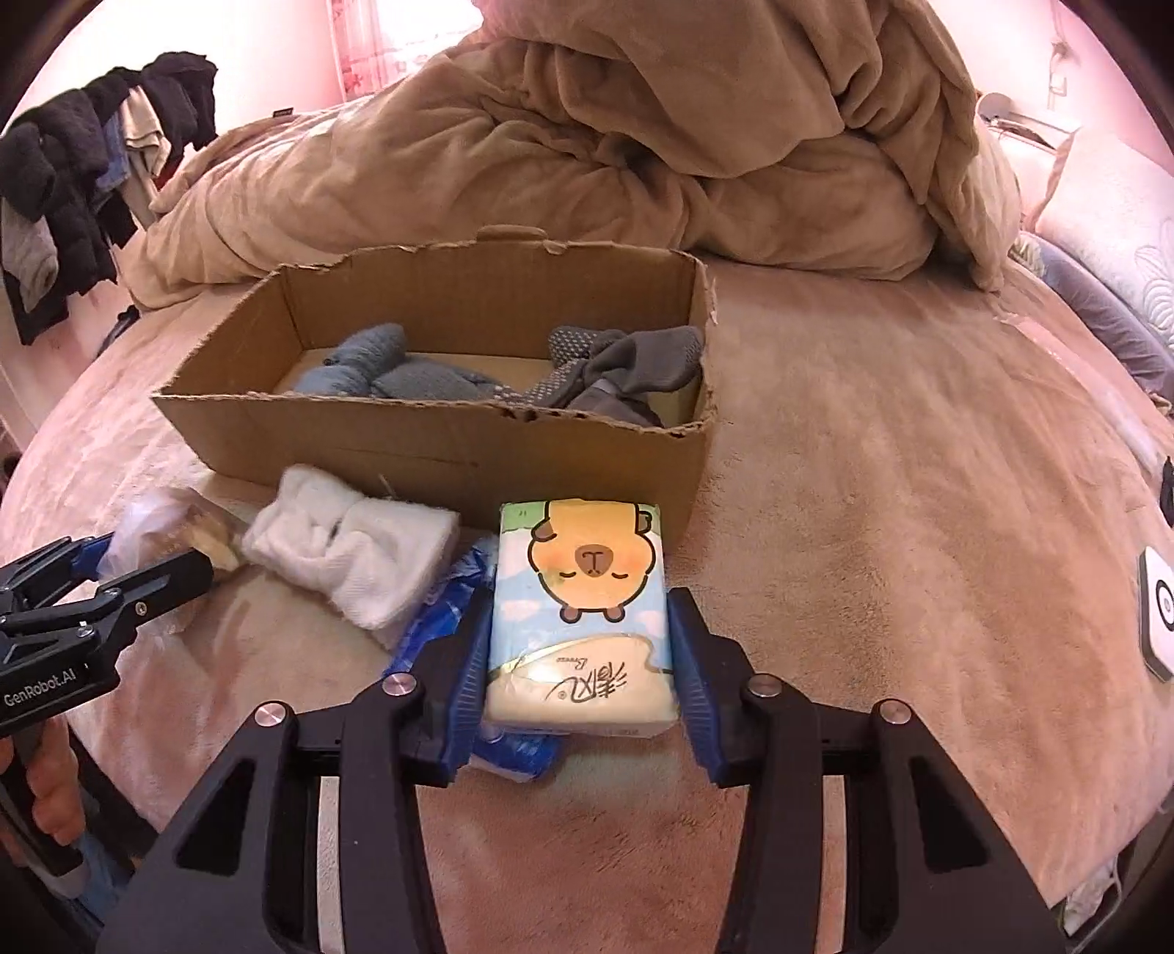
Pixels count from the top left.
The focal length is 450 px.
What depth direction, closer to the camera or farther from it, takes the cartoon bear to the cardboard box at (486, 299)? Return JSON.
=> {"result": "farther"}
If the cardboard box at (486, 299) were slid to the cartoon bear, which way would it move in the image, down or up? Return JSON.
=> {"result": "down"}
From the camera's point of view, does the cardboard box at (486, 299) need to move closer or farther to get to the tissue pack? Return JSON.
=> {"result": "closer"}
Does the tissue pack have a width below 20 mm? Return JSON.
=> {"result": false}
